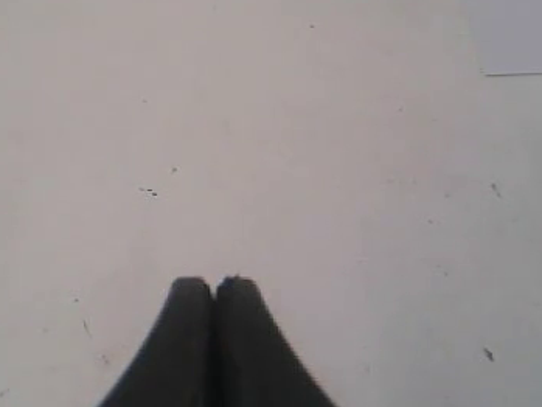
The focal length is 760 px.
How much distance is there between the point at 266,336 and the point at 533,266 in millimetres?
202

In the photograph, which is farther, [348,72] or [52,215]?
[348,72]

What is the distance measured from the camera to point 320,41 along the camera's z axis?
379 mm

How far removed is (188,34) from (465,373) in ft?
0.728

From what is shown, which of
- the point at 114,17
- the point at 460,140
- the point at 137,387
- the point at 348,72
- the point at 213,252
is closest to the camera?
the point at 137,387

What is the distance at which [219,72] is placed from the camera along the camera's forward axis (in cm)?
36.6

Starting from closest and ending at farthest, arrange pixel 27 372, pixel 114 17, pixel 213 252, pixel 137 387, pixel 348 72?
pixel 137 387
pixel 27 372
pixel 213 252
pixel 348 72
pixel 114 17

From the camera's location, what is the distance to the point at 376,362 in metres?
0.256

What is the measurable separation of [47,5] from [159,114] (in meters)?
0.126

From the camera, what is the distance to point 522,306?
26.9 centimetres

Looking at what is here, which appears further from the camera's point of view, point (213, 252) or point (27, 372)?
point (213, 252)

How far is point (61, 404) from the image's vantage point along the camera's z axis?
0.252m

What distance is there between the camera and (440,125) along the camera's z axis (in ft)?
1.087

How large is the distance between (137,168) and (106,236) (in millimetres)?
39

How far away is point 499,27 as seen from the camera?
37.5 centimetres

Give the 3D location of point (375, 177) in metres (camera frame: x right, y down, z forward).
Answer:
(0.042, -0.011, 0.312)

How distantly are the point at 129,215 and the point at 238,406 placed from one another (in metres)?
0.227

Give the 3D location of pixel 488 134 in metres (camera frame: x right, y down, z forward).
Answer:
(0.090, -0.029, 0.326)

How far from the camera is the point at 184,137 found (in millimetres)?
335

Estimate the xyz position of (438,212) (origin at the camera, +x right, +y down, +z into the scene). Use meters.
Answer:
(0.063, 0.003, 0.298)

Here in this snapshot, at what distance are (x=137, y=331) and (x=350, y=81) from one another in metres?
0.157

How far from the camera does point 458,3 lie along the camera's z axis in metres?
0.394
